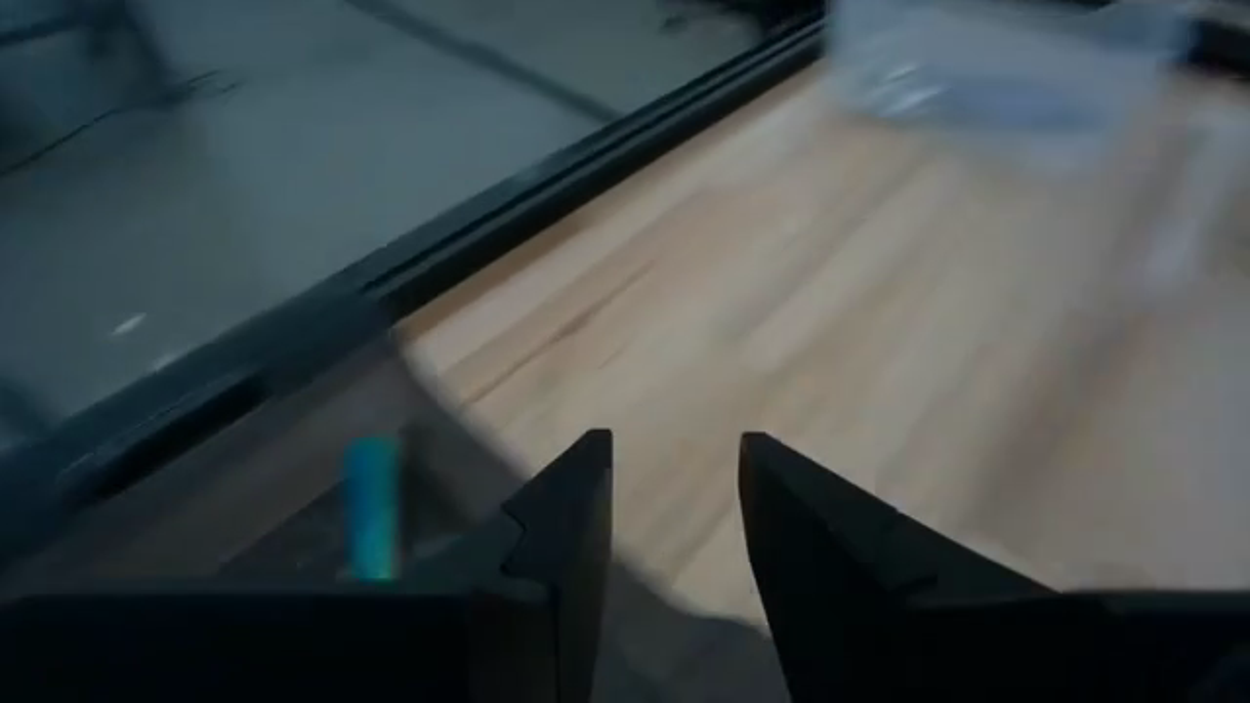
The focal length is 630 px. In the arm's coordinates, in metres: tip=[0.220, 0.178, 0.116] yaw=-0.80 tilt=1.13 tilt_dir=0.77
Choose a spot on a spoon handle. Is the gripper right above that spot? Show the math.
Spoon handle: at (372, 504)
Going straight down, the gripper lands at: (659, 700)
Offset right in the picture ~ -0.108 m
Offset up in the picture ~ 0.065 m
Picture right, in the arm's axes = (cos(yaw), sin(yaw)) = (cos(-0.80), sin(-0.80)) = (0.697, -0.717)
Picture up, in the arm's axes = (-sin(yaw), cos(yaw)) = (0.717, 0.697)
Move = offset right * picture right + offset up * picture up = -0.108 * (0.697, -0.717) + 0.065 * (0.717, 0.697) = (-0.029, 0.123) m
Goal = tip + move = (0.220, 0.178) + (-0.029, 0.123) = (0.191, 0.301) m
Length of the move = sqrt((-0.029)**2 + 0.123**2) = 0.126 m
Lined up (within 0.02 m)? 0.126 >= 0.02, so no
